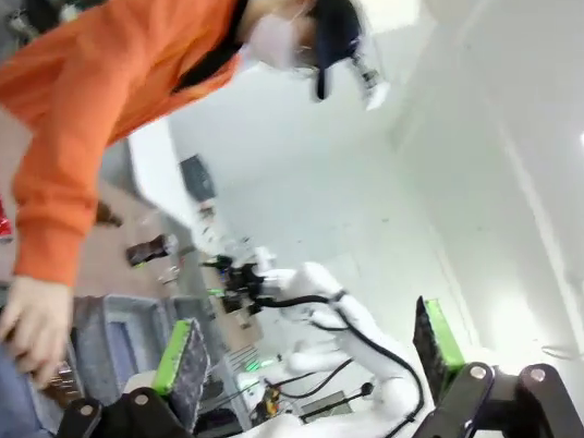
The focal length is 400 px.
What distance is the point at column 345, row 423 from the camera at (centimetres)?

90.2 centimetres.

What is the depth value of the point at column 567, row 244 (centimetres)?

183.4 centimetres.

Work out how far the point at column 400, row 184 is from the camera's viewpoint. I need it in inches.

154.2 inches.

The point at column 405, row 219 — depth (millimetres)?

3859 millimetres.

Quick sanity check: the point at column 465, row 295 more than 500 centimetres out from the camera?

No.

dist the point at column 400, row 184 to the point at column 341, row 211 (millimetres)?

670 millimetres.

